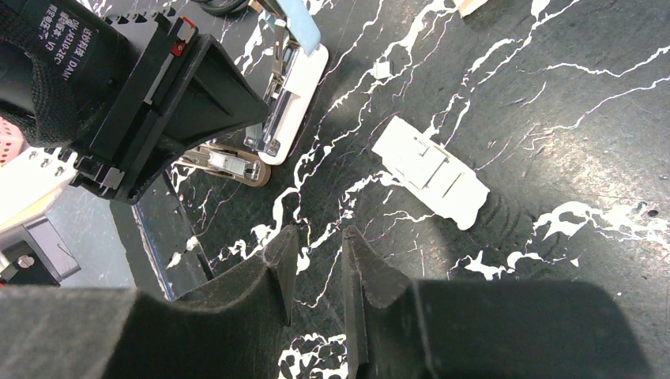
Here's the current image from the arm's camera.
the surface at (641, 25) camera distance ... 0.167 meters
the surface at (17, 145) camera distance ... 0.629 meters
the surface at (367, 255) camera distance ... 0.105 meters
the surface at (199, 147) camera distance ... 0.311 meters
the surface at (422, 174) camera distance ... 0.217 meters
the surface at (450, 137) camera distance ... 0.216 meters
